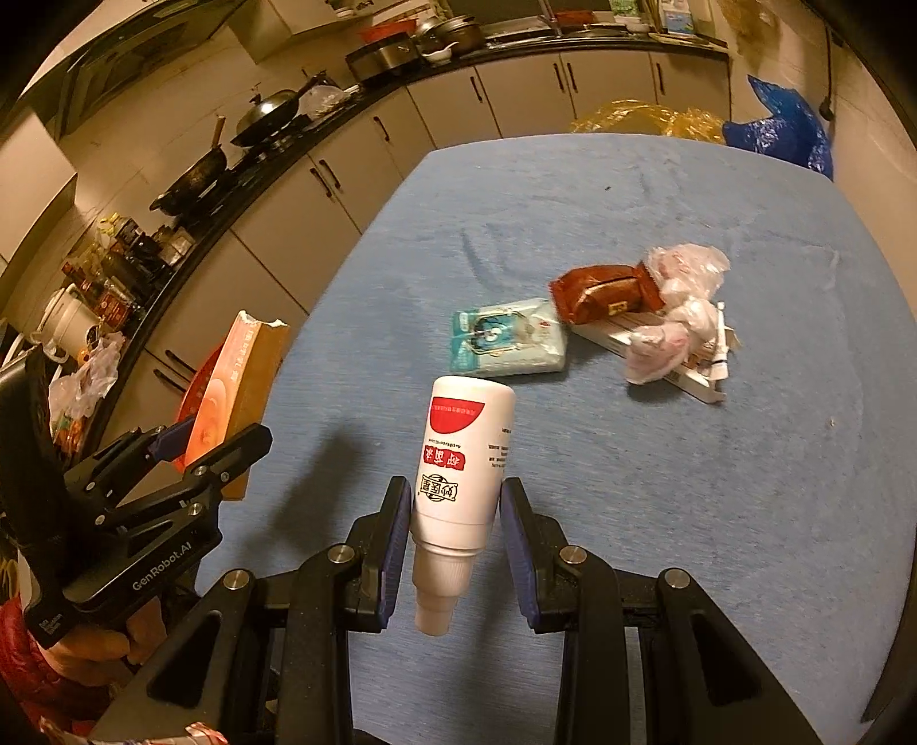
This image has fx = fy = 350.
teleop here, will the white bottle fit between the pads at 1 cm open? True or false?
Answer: False.
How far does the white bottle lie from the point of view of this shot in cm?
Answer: 10.9 cm.
